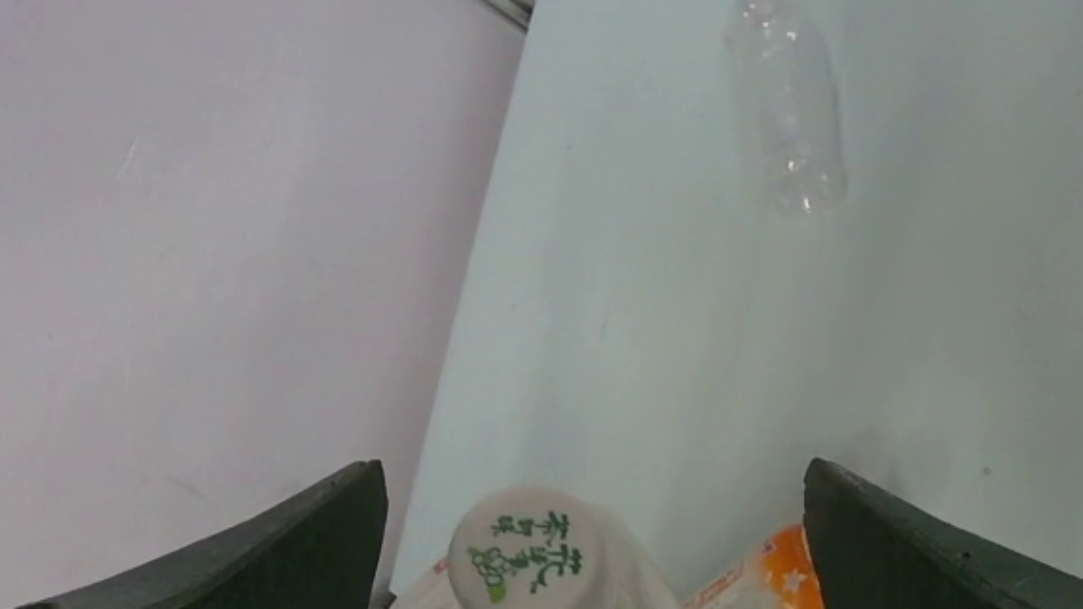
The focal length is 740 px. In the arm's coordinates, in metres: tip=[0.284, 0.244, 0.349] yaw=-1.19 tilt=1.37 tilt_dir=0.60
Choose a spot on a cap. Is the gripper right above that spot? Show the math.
Cap: pixel (528, 558)
Spot straight below the gripper: (1081, 603)
Offset right in the picture ≈ -0.019 m
Offset up in the picture ≈ -0.014 m (as if seen from straight overhead; perspective puts the point's pixel above the landing spot)
Picture right, in the arm's axes = (cos(yaw), sin(yaw)) = (cos(-1.19), sin(-1.19)) = (0.372, -0.928)
Picture up, in the arm's axes = (-sin(yaw), cos(yaw)) = (0.928, 0.372)
Move = offset right × picture right + offset up × picture up = -0.019 × (0.372, -0.928) + (-0.014) × (0.928, 0.372) = (-0.020, 0.012) m
Goal = tip + move = (0.284, 0.244) + (-0.020, 0.012) = (0.264, 0.256) m
Length of the move = √((-0.020)² + 0.012²) = 0.023 m
Lined up (within 0.02 m)? 0.023 ≥ 0.02, so no
